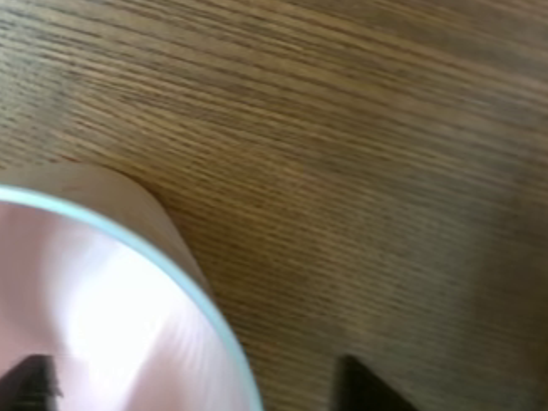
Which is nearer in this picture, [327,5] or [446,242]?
[327,5]

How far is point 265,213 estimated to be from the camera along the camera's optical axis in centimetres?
15.7

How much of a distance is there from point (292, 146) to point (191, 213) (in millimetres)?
34

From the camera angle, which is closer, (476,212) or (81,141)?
(81,141)

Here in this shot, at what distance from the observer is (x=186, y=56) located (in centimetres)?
14.4

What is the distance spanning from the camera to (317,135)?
0.507ft

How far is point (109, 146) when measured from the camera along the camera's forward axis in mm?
146

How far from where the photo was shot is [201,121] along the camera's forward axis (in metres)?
0.148

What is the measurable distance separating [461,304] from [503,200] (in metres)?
0.033

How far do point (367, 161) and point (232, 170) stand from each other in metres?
0.038

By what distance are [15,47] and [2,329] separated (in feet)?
0.255

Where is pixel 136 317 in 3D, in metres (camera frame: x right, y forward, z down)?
(-0.040, 0.155, 0.033)

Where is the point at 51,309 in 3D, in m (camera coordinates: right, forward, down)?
(-0.064, 0.151, 0.030)

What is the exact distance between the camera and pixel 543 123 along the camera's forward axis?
165 millimetres

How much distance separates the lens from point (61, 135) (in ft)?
0.468

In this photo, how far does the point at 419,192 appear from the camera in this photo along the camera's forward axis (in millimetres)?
163

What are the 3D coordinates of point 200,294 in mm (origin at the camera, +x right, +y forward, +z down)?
(-10, 72, 12)

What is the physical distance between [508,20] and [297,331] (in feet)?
0.345

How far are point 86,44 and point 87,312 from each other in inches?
2.97

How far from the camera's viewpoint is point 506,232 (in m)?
0.170

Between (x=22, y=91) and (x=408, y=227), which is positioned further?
(x=408, y=227)
